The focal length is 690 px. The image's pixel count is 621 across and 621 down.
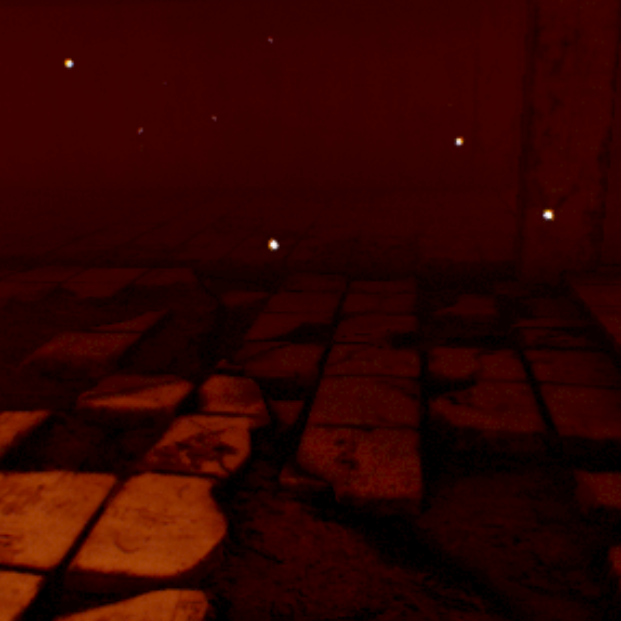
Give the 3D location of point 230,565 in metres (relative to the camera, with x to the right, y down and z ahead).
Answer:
(-0.26, 0.83, 2.31)

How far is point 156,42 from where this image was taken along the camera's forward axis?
1013cm

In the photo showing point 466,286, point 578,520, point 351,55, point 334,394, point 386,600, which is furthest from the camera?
point 351,55

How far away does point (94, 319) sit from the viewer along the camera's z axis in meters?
4.83

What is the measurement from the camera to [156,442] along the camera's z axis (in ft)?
10.4

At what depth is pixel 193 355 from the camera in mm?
4140

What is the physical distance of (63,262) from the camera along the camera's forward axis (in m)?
6.17

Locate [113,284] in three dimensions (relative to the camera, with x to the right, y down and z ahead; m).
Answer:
(-1.53, -0.22, 5.48)

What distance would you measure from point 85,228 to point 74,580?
587 centimetres

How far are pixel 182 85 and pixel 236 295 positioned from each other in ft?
20.0

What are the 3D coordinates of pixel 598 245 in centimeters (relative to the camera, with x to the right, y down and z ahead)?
(223, -51, 525)

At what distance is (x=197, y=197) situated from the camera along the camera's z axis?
31.5 ft

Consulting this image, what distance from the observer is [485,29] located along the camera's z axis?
30.9 ft

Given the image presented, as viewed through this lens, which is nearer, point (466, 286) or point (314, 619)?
point (314, 619)

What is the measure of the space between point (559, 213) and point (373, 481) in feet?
10.9

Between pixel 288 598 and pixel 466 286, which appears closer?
pixel 288 598

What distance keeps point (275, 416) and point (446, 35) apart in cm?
789

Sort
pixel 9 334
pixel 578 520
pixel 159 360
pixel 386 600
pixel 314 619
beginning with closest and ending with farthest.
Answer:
1. pixel 314 619
2. pixel 386 600
3. pixel 578 520
4. pixel 159 360
5. pixel 9 334

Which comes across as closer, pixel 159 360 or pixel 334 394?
pixel 334 394

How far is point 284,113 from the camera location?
401 inches

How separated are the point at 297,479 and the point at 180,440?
0.58 metres

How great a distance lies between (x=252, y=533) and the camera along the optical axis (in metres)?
2.48

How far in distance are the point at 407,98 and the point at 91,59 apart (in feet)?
15.6
